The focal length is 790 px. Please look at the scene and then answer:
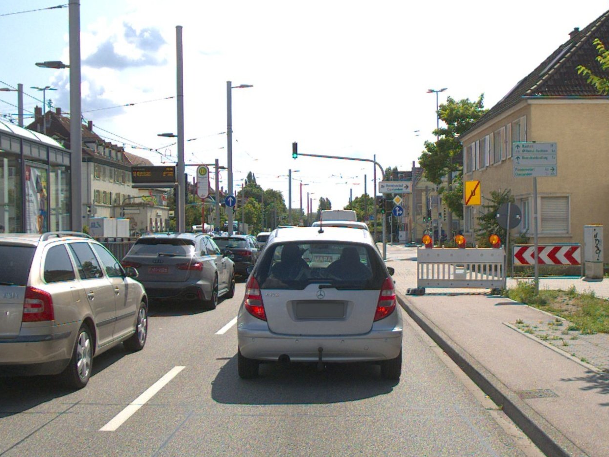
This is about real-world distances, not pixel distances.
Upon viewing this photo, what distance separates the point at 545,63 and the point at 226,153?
16.5 meters

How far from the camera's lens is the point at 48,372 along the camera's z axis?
7.22 meters

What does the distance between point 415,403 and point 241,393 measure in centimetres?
168

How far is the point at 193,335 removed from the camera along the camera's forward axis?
1201cm

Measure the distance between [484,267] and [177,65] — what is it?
16.3 meters

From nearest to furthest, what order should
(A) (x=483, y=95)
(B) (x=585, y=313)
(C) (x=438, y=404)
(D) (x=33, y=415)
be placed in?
(D) (x=33, y=415), (C) (x=438, y=404), (B) (x=585, y=313), (A) (x=483, y=95)

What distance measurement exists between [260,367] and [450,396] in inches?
77.4

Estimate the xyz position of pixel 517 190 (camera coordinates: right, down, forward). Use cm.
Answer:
(839, -142, 3083)

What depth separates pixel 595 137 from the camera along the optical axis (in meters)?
28.9

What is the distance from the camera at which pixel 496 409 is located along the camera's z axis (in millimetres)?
6985

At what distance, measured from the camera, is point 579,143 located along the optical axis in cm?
2883

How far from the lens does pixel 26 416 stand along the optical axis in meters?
6.82

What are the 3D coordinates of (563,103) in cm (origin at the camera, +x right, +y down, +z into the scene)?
(951, -438, 2873)

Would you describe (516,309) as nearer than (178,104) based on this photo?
Yes

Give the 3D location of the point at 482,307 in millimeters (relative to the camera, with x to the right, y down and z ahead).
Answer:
(3417, 1434, 15032)

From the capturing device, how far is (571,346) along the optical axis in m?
9.53

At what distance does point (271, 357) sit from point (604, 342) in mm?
4484

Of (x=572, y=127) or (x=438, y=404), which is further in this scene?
(x=572, y=127)

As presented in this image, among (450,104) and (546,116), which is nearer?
(546,116)

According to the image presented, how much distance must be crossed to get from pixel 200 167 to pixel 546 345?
2561 centimetres

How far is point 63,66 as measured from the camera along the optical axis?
724 inches

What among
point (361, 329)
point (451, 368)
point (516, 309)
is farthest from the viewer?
point (516, 309)

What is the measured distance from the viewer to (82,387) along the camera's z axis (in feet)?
25.4
